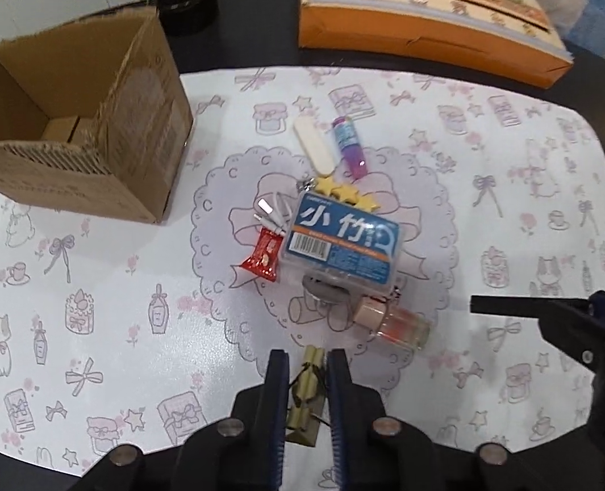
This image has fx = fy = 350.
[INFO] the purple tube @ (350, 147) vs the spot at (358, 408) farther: purple tube @ (350, 147)
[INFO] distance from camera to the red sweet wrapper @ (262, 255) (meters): 0.263
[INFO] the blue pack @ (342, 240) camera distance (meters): 0.240
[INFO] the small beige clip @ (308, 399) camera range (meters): 0.111
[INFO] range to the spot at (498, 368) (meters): 0.264
